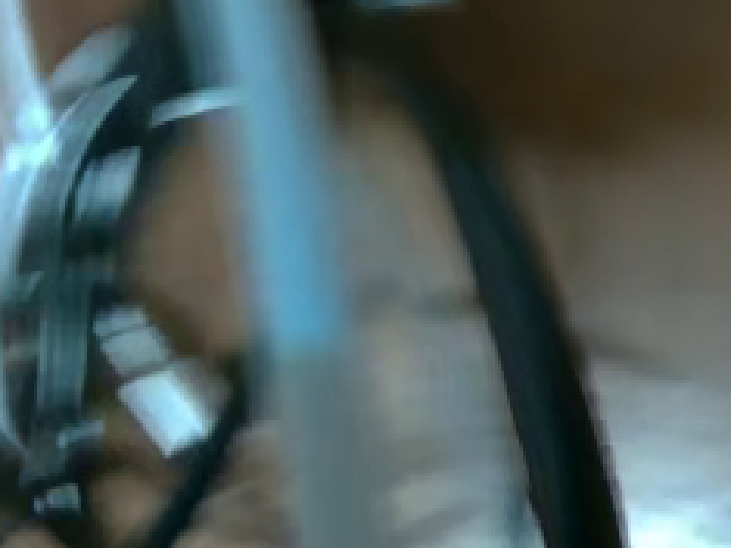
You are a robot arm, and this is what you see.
Which sits further from the lens, point 726,428 or point 150,471?

point 150,471

In this picture, how far from the camera is point 365,138? Report lengths in inches. Leave out the unit.

6.4

What's the z-distance of point 365,331 from the camera? Report lengths in inches. Leave out the unit.

6.7

What is the depth value of point 486,57? Report lengths in inches. Leave out the unit.

6.2

What's the length of the vector from point 23,278 to point 726,428? Report lengths in inches. Leave out the unit.

4.7

Measure point 365,138 to point 365,331, straight line. Report lengths in inches. Leave out the unit.

1.2

From the camera, how far is point 368,281? Report lengths in inches. Leave out the unit.

6.6

